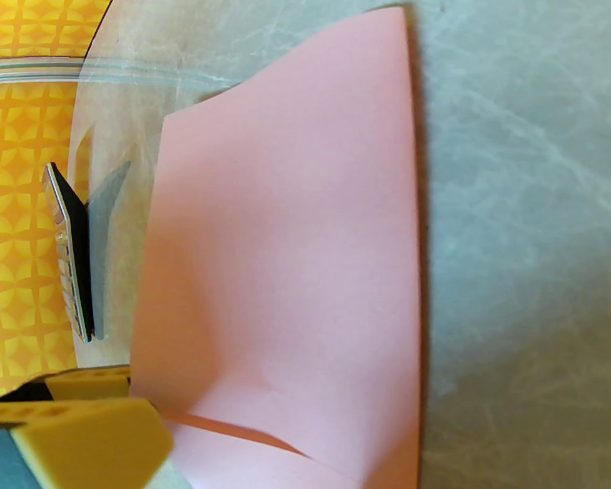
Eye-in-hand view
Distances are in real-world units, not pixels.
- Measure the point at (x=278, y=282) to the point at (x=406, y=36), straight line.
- 6.4 cm
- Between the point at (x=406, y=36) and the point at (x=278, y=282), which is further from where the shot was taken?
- The point at (x=278, y=282)
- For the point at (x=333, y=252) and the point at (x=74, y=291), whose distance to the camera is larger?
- The point at (x=74, y=291)
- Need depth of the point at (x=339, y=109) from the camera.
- 8.8 cm
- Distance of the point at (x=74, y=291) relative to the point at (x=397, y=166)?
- 36.8 cm
